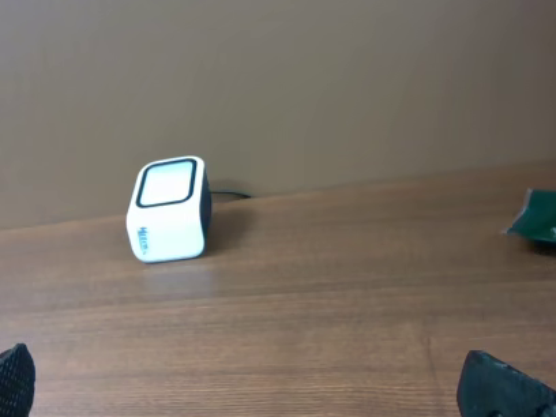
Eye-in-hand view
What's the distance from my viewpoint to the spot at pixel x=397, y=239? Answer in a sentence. The distance between the lens and the spot at pixel x=397, y=239 is 19.0 inches.
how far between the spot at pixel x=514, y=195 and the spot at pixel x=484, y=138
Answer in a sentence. A straight line from the spot at pixel x=514, y=195 to the spot at pixel x=484, y=138 would be 3.8 inches long.
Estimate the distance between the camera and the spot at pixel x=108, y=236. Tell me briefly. The depth of the spot at pixel x=108, y=236 is 23.7 inches.
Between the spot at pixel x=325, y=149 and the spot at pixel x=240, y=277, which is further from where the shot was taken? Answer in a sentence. Seen from the camera, of the spot at pixel x=240, y=277 and the spot at pixel x=325, y=149 the further one is the spot at pixel x=325, y=149.
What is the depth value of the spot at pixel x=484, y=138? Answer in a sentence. Seen from the camera, the spot at pixel x=484, y=138 lies at a depth of 23.0 inches.
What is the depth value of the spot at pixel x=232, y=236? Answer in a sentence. From the viewpoint of this photo, the spot at pixel x=232, y=236 is 21.6 inches away.
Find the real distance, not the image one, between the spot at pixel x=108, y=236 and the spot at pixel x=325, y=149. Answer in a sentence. A straight line from the spot at pixel x=108, y=236 to the spot at pixel x=325, y=149 would be 12.7 inches long.
